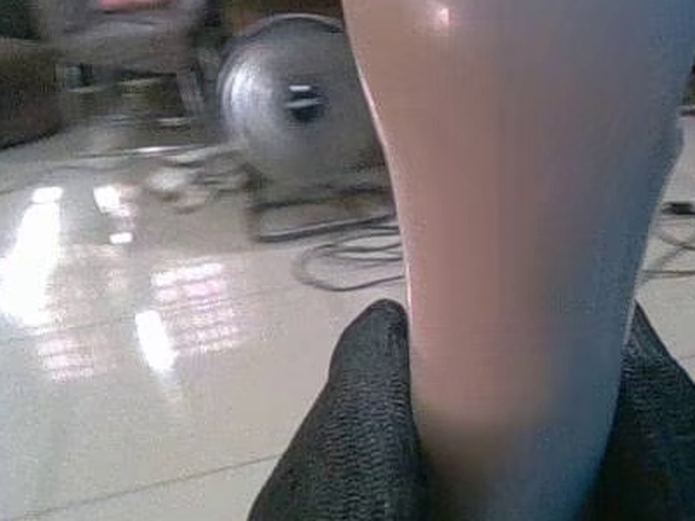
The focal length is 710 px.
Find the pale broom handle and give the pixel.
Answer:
(522, 217)

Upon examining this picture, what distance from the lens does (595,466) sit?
6.6 cm

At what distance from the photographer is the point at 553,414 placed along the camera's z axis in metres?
0.060

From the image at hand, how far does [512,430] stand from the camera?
2.39 inches

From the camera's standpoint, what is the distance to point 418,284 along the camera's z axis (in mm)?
60

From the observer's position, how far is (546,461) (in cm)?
6.2

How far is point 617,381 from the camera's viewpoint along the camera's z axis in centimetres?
6.3

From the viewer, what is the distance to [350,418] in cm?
6.8

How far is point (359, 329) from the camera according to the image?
0.271ft

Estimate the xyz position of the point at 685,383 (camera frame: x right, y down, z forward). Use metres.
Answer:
(0.035, 0.013, 0.070)

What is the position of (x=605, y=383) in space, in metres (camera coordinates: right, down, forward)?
(0.023, 0.011, 0.061)

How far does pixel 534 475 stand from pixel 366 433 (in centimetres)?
1.6
